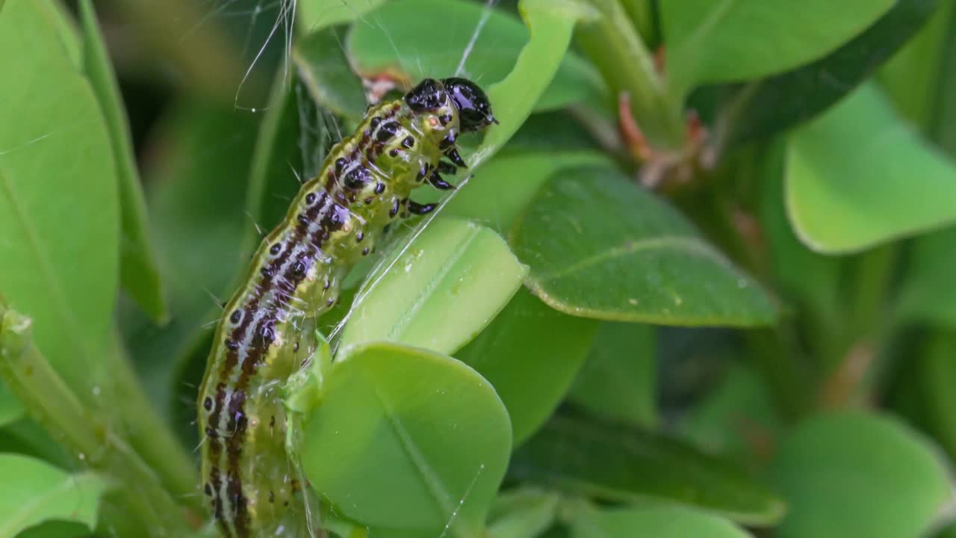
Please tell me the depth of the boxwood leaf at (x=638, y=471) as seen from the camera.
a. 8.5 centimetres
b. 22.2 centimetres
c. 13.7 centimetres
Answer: a.
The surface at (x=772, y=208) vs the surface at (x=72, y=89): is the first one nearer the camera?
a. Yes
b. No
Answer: b.
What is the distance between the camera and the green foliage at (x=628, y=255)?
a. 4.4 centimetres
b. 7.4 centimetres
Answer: b.
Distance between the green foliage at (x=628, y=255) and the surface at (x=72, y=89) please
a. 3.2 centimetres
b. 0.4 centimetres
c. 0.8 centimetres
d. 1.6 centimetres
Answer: a.
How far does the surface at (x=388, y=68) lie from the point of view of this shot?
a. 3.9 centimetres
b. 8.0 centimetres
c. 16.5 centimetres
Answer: b.
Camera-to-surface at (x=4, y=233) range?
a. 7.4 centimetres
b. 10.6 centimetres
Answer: a.
